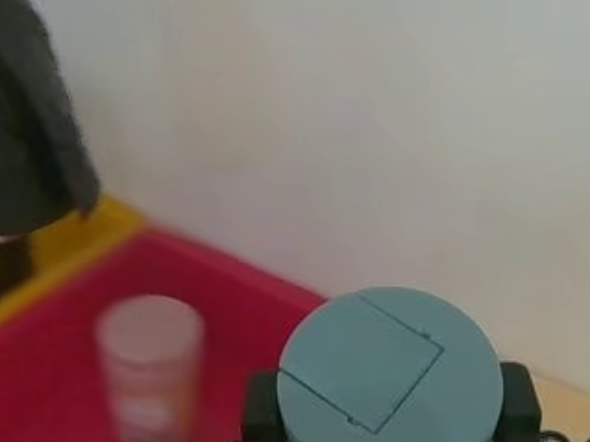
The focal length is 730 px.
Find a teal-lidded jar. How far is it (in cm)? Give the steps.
Location: (391, 391)
Endpoints: (283, 422), (501, 411)
Size in pixels = √((501 - 283)² + (422 - 411)²) = 218 px
Actual size ≈ 4.7 cm
Depth = focal length · actual size / size in pixels = 730 · 4.7 / 218 = 15.7 cm
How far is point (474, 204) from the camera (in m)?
0.36
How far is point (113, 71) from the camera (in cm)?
43.4
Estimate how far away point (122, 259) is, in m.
0.44
